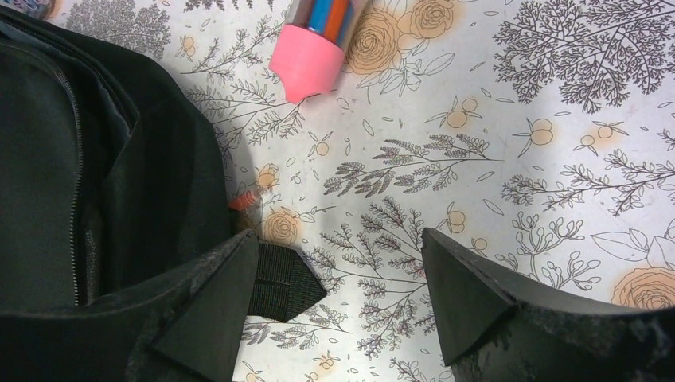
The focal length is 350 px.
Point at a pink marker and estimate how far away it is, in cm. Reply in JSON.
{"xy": [317, 31], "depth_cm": 20.5}
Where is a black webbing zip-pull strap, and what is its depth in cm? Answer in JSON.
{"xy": [289, 290], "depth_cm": 23.7}
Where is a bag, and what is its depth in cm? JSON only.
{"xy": [122, 159], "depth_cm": 17.1}
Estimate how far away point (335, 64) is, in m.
0.218
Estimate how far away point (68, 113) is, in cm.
18.9
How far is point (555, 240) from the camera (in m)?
0.191
